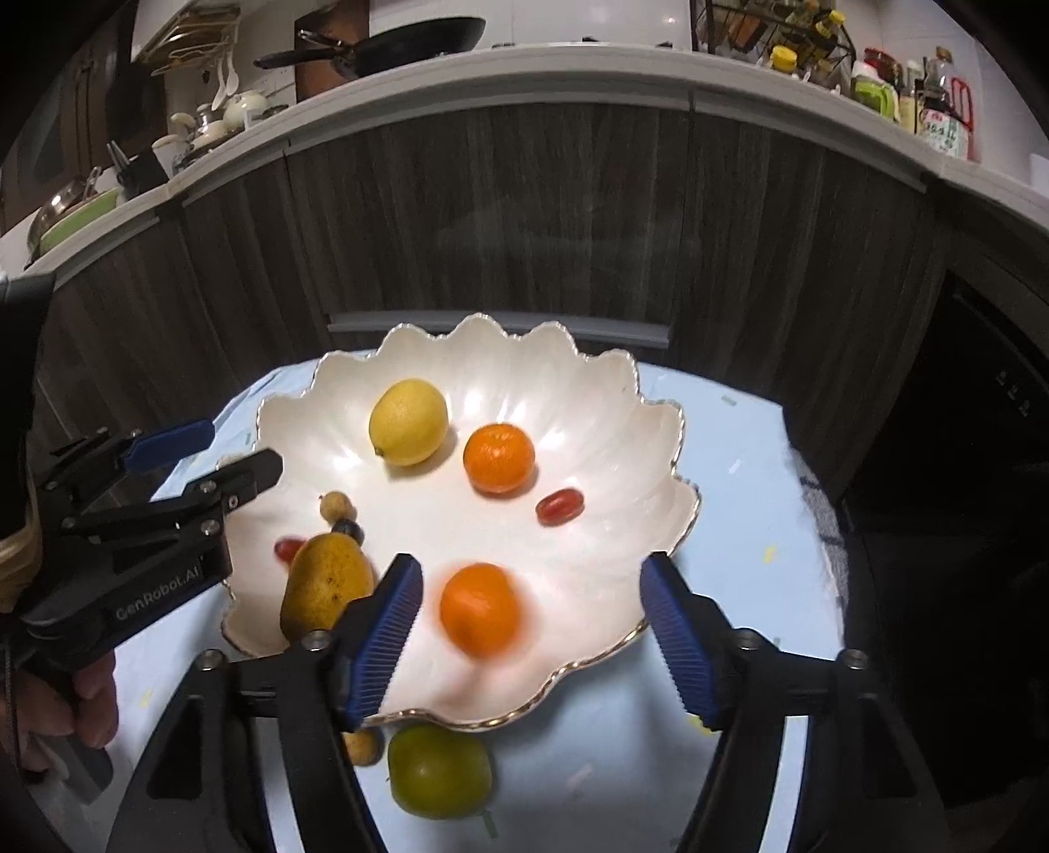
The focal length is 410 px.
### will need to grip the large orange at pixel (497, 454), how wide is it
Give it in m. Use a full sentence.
To fit around the large orange at pixel (497, 454), the fingers should spread 0.044 metres.

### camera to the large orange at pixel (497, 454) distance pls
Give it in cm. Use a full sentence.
The range from the camera to the large orange at pixel (497, 454) is 24.3 centimetres.

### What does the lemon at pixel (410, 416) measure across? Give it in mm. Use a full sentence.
To grasp the lemon at pixel (410, 416), the gripper must open about 51 millimetres.

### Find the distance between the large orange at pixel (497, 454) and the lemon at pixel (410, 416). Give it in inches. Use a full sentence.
The segment joining the large orange at pixel (497, 454) and the lemon at pixel (410, 416) has a length of 2.5 inches.

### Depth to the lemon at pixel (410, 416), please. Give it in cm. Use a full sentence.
The distance between the lens and the lemon at pixel (410, 416) is 25.2 centimetres.

